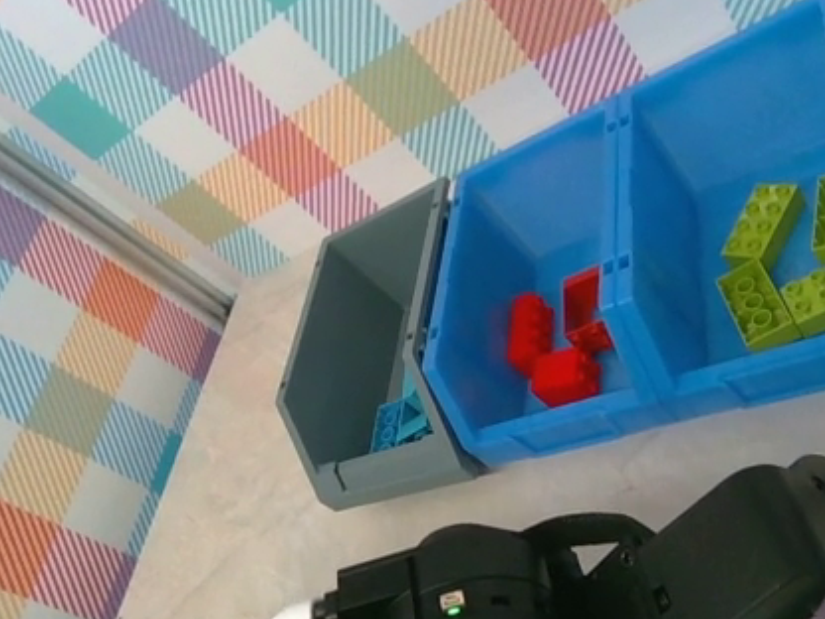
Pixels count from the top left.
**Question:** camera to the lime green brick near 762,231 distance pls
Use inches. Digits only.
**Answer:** 21.1

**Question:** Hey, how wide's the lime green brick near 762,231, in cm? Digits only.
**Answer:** 3.6

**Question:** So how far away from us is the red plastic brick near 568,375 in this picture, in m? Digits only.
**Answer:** 0.567

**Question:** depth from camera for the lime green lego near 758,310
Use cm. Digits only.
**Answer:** 50.7

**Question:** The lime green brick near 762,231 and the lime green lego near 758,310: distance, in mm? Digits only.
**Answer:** 67

